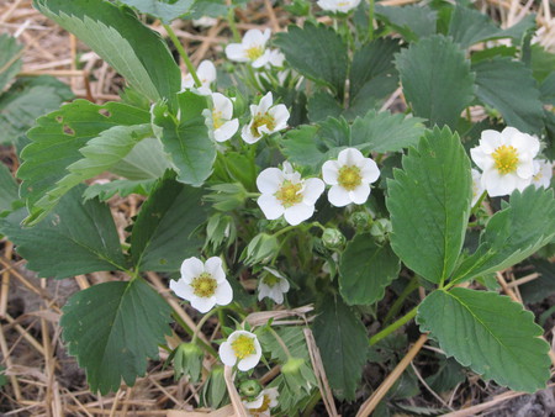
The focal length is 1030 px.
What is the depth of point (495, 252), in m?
0.41
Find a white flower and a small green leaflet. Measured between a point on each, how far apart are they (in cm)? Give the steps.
White flower: at (505, 161), depth ≈ 44.0 cm
Small green leaflet: at (431, 205), depth ≈ 42.2 cm
Offset in the image plane ≈ 3.9 cm
Depth offset = 44.0 − 42.2 = 1.8 cm
Total distance = √(offset in the image plane² + depth offset²) = √(3.9² + 1.8²) = 4.3 cm
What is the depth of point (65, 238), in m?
0.48
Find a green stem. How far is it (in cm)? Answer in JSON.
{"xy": [183, 54], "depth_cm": 46.7}
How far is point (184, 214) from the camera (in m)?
0.47
